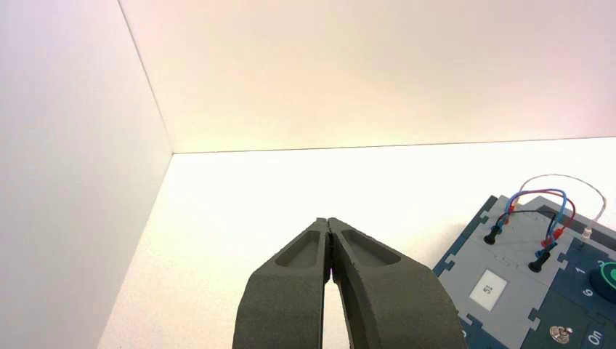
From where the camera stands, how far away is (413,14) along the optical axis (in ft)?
1.66

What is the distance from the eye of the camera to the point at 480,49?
1.804 ft

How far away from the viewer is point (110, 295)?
0.45 meters

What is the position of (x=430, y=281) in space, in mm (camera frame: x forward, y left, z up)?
(80, -32, -27)

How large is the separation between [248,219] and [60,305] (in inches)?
10.88

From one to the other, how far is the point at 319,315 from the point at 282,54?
53.5 cm

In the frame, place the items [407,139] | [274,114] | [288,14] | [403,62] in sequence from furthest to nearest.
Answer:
[407,139] → [274,114] → [403,62] → [288,14]

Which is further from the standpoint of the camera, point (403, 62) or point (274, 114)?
point (274, 114)

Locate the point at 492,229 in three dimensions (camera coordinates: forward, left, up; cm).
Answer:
(42.5, -25.2, -7.2)

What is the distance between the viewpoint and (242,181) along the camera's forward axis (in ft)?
2.04

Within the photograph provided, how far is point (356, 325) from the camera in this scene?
103mm

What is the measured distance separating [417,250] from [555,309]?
185 millimetres

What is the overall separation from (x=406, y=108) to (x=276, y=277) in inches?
23.88

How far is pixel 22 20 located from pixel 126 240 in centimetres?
31.1

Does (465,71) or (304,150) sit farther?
(304,150)

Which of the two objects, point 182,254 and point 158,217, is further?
point 158,217

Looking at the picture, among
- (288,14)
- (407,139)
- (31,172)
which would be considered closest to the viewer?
(31,172)

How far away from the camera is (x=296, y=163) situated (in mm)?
655

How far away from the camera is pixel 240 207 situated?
0.57m

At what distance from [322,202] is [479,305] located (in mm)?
296

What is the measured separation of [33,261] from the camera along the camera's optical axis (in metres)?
0.33

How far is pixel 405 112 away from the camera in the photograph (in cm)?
63.4

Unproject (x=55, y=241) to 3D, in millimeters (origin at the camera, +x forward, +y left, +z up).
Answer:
(353, 285, -74)
